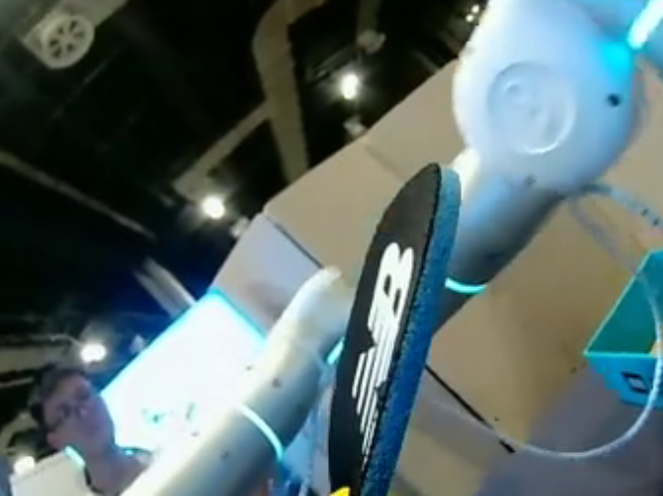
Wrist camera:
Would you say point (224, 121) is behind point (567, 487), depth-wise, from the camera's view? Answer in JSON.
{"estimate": true}

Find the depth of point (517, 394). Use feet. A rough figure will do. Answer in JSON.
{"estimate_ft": 6}

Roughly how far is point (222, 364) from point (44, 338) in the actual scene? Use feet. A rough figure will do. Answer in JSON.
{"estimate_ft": 15}

